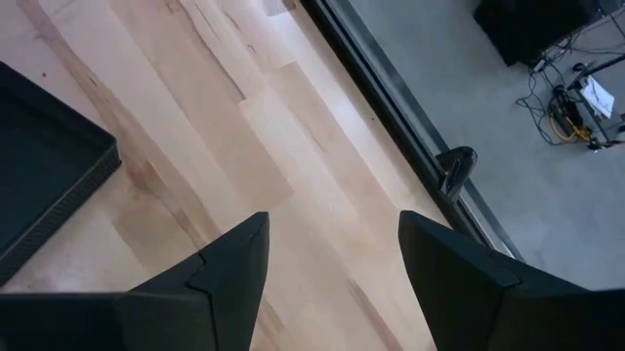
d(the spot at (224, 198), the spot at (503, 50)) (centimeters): 251
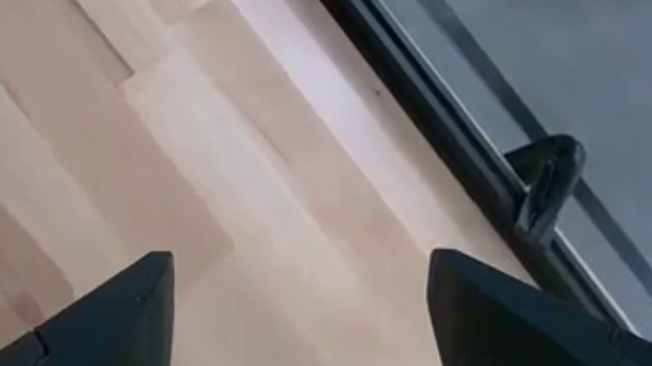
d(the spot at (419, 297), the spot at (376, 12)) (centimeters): 16
